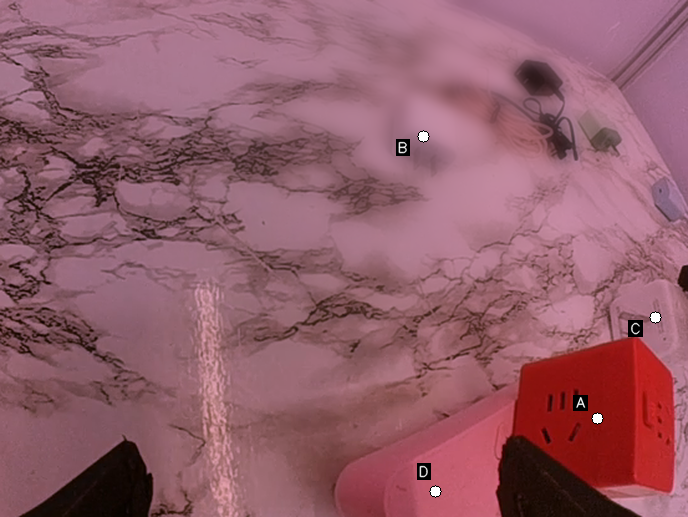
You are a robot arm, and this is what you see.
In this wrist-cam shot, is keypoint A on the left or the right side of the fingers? right
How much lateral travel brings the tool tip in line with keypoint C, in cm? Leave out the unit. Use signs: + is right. 25.2
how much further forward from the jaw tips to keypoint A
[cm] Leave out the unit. 2.7
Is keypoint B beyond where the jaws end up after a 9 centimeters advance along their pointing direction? Yes.
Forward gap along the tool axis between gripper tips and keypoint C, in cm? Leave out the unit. 13.9
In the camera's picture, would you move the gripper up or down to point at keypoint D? down
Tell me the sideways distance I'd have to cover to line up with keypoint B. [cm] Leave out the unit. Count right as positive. 6.4
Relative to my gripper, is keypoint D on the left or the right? right
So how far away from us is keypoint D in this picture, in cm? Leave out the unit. 13.0
